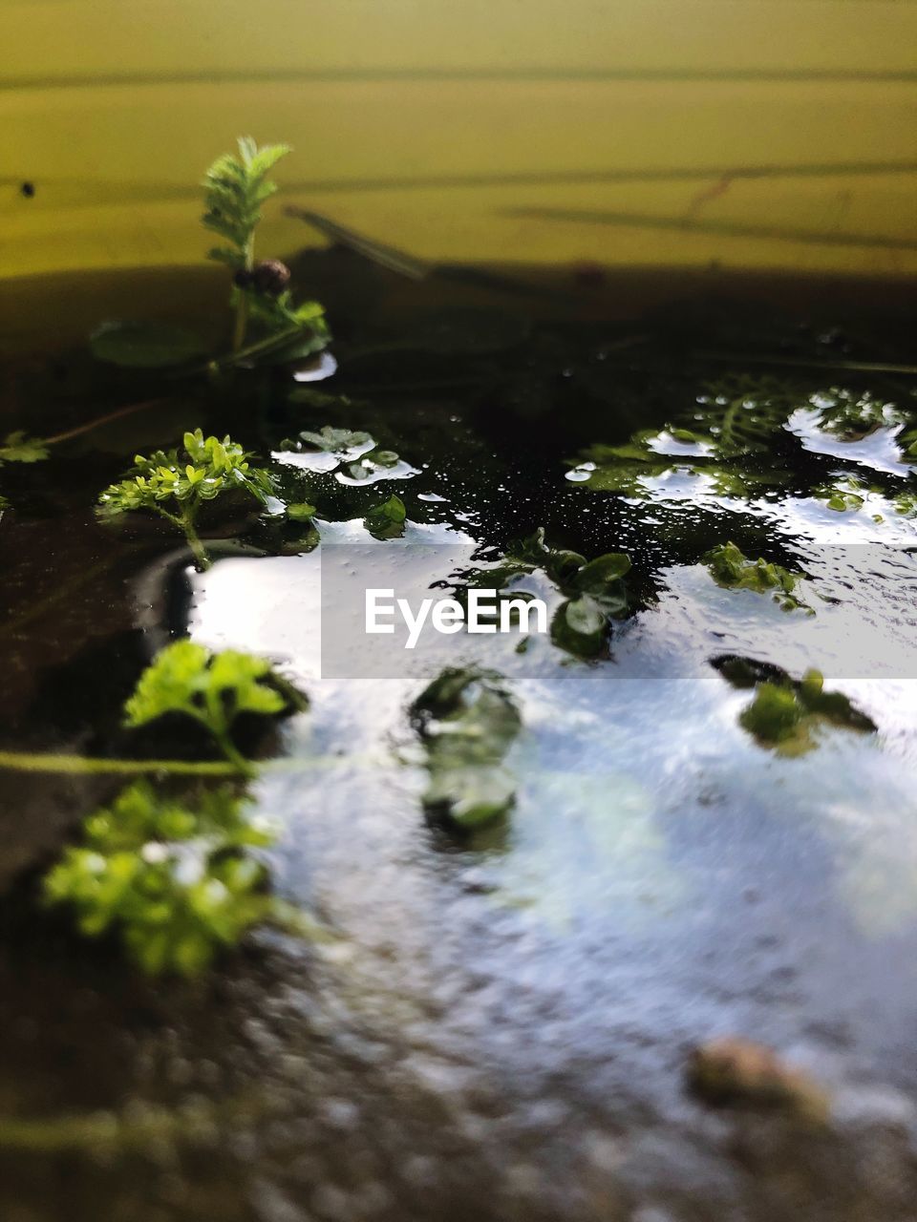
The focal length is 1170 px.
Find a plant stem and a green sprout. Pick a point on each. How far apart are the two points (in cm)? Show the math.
Plant stem: at (101, 420), depth ≈ 24.9 cm
Green sprout: at (248, 284), depth ≈ 26.0 cm
Offset across the image ≈ 4.3 cm
Depth offset = 26.0 - 24.9 = 1.1 cm
Straight-line distance = √(offset across the image² + depth offset²) = √(4.3² + 1.1²) = 4.4 cm
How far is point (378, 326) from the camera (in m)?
0.293
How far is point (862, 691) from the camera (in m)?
0.190
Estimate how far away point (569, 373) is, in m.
0.274
